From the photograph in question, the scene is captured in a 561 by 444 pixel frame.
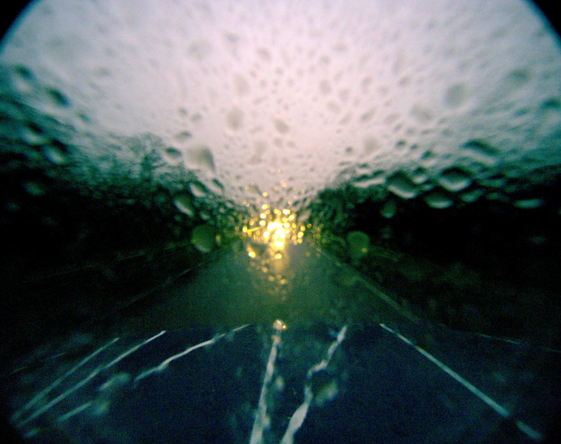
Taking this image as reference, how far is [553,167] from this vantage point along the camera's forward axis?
6233mm

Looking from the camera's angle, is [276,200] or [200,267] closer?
[276,200]

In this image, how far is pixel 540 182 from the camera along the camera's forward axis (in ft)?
21.6

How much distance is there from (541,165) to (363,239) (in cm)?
1280

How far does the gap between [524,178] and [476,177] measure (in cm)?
259

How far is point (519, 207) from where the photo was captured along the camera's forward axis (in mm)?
7036

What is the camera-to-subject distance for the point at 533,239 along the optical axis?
735 centimetres

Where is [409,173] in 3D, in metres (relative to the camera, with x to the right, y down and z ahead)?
(9.03, -3.55, 13.92)

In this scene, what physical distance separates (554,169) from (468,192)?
291 centimetres

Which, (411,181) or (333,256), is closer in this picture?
(333,256)

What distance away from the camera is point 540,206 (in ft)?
21.4

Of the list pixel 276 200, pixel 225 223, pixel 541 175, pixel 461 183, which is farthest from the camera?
pixel 225 223

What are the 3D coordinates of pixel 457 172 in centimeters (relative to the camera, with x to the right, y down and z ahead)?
(880, -259, 985)

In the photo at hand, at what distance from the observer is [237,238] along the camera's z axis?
62.4 ft

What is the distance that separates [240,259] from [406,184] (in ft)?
39.8

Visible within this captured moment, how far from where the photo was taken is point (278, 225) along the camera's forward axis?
48606 millimetres

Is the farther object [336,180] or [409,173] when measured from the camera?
[336,180]

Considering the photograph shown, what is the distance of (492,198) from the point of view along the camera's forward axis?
327 inches

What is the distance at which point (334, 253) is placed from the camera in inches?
392

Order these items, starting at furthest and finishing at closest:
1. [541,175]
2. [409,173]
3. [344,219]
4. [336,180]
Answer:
[336,180] → [344,219] → [409,173] → [541,175]

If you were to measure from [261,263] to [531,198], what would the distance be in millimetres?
9759

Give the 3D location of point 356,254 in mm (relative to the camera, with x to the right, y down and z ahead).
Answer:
(3574, 1452, 9401)

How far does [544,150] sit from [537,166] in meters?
0.53
